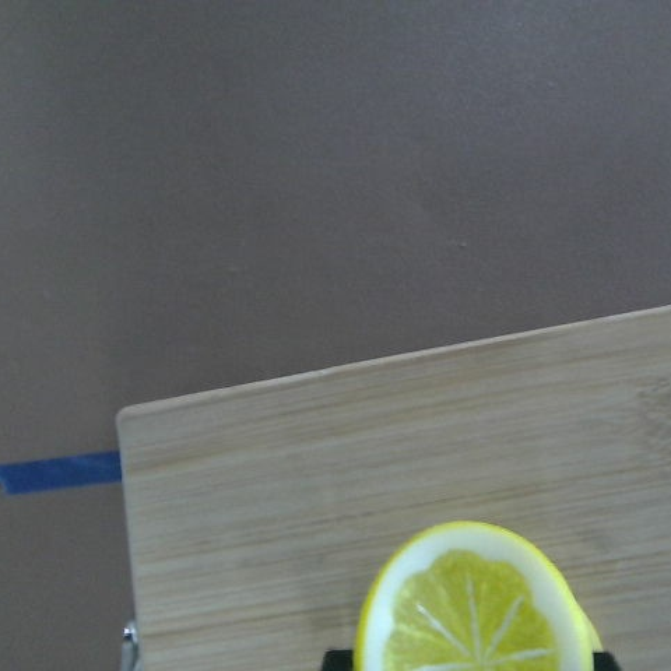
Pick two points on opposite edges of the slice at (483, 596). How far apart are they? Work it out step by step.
Physical size ≈ 4.1 cm
Edges: (368, 596), (572, 596)
Size in the image = 572 - 368 = 204 px
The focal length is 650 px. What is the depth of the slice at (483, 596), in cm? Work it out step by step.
Depth = focal length * physical size / size in the image = 650 * 4.1 / 204 = 13.1 cm
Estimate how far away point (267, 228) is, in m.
0.216
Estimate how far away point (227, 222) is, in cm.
21.8
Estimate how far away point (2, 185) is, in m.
0.227
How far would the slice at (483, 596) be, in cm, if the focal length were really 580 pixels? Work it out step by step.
Depth = focal length * physical size / size in the image = 580 * 4.1 / 204 = 11.7 cm
